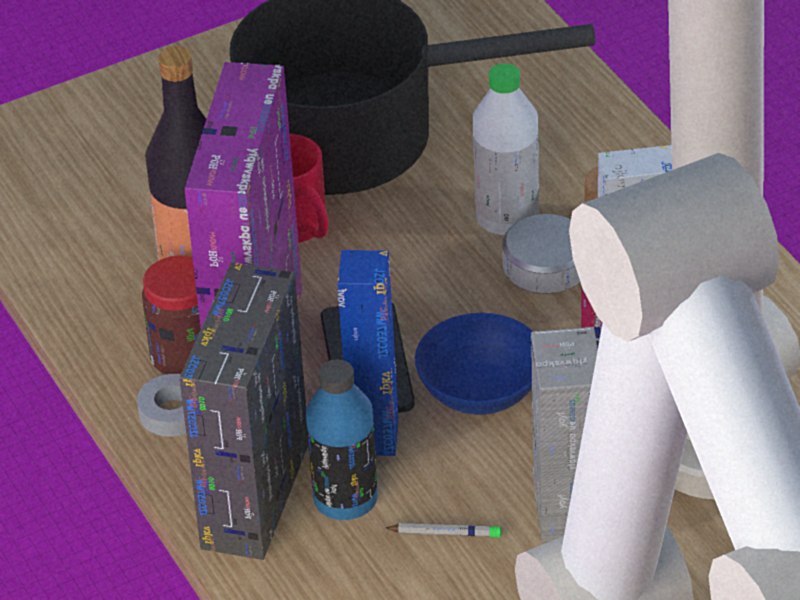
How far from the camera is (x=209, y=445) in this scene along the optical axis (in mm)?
2677

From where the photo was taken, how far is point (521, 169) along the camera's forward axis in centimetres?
301.3

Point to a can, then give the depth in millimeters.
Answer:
(540,254), 2992 millimeters

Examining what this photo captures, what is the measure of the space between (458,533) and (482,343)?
23.3cm

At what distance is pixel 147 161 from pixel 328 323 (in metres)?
0.242

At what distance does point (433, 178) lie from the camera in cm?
313.4

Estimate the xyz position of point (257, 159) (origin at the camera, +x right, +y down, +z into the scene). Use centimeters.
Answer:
(-12.6, -12.4, 274.1)

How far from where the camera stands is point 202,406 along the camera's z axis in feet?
8.680

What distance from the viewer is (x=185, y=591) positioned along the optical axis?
384.6cm

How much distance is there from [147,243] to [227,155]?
1.182 feet

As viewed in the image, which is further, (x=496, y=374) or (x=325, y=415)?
(x=496, y=374)

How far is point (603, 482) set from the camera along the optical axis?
231.4cm

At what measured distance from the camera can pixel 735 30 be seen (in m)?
2.481

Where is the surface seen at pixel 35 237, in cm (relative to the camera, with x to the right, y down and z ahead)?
(-36.3, -6.2, 309.3)

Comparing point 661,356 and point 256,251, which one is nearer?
point 661,356

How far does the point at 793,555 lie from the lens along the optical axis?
81.86 inches

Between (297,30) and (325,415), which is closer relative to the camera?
(325,415)

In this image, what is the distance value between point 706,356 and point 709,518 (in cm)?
70.9
